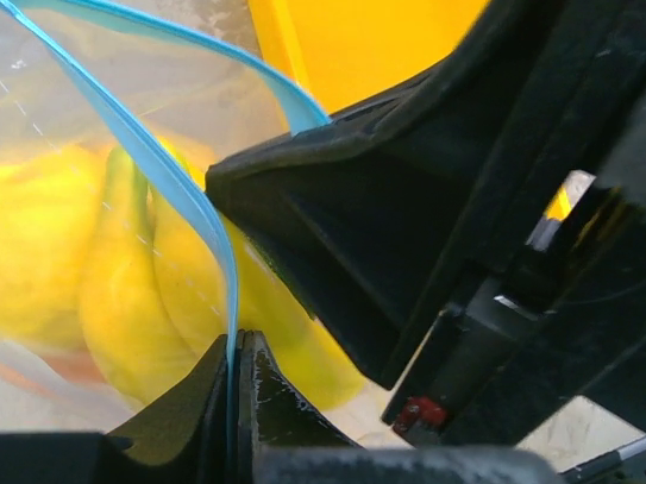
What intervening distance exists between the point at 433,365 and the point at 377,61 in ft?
1.418

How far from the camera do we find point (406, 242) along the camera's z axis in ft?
0.362

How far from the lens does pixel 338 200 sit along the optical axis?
0.116m

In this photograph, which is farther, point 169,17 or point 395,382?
point 169,17

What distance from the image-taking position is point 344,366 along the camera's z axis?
168 mm

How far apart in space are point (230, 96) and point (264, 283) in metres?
0.291

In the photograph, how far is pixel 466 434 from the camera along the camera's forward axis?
0.098m

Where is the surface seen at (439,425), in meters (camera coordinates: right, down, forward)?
(0.023, 0.037, 0.104)

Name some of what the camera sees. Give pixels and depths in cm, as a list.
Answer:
- zipper (156, 161): 15.1 cm
- food (101, 286): 15.4 cm

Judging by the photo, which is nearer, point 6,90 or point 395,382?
point 395,382

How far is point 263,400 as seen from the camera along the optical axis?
0.091 meters

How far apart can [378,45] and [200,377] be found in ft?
1.467

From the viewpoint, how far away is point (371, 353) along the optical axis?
12.4 cm

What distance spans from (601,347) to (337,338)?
0.067 m

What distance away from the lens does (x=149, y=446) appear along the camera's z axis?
0.217ft

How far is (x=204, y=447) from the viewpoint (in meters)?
0.068

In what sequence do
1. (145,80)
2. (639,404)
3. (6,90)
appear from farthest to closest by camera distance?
1. (145,80)
2. (6,90)
3. (639,404)

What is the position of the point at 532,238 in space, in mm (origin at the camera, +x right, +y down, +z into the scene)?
(34, -1, 87)
